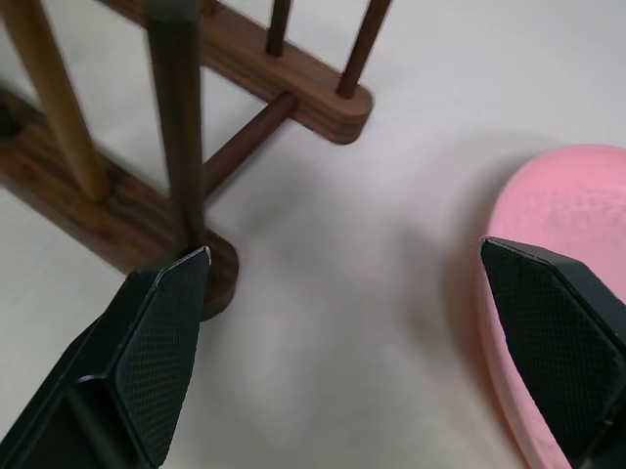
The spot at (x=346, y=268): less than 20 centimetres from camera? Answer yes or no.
Yes

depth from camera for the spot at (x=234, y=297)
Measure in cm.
Approximately 13.0 centimetres

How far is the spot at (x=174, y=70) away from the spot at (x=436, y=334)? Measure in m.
Approximately 0.121 metres

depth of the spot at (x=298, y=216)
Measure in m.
Approximately 0.152 metres

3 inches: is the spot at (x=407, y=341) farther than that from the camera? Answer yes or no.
Yes

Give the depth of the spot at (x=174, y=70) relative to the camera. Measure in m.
Approximately 0.064 metres

